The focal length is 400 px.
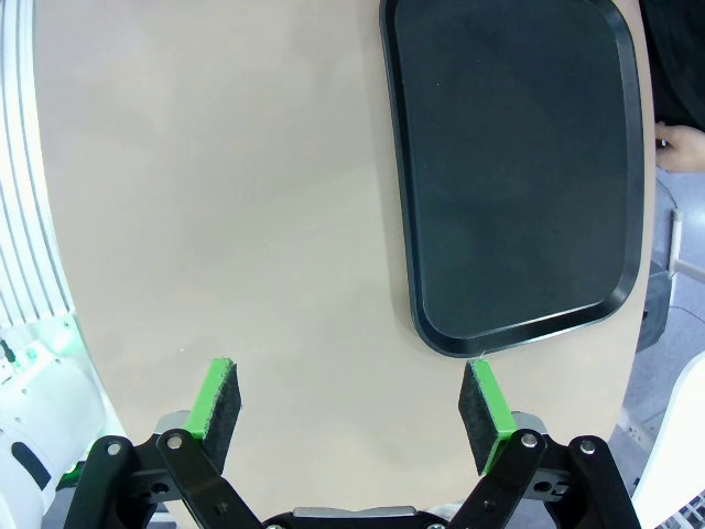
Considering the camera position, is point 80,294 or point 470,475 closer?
point 80,294

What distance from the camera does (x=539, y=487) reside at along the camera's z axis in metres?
0.09

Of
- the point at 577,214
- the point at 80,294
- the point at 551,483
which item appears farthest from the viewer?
the point at 577,214

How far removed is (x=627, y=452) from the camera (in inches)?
73.10

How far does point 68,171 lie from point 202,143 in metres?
0.12

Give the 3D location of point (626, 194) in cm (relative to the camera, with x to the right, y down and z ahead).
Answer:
(28.1, -8.2, 33.8)

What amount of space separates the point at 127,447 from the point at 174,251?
0.789 feet

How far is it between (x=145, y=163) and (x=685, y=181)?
78.68 inches

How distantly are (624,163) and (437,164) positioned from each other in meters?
0.21

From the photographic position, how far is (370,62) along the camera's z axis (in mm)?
275

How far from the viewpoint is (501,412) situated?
0.333 ft

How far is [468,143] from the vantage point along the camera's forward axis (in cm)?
30.2

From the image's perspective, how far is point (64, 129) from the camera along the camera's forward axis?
0.25 meters

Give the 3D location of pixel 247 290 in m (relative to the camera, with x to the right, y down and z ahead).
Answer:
(-0.086, 0.013, 0.315)

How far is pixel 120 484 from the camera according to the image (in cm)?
7.2

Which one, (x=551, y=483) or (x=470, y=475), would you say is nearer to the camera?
(x=551, y=483)

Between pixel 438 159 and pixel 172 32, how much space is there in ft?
0.77

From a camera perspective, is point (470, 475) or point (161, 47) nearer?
point (161, 47)

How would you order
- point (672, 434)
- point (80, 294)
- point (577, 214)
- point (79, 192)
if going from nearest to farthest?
1. point (79, 192)
2. point (80, 294)
3. point (577, 214)
4. point (672, 434)

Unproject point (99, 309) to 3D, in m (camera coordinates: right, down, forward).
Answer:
(-0.223, 0.031, 0.300)

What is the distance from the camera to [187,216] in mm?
290

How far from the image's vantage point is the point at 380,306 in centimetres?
33.7

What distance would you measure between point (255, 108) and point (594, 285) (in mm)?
363
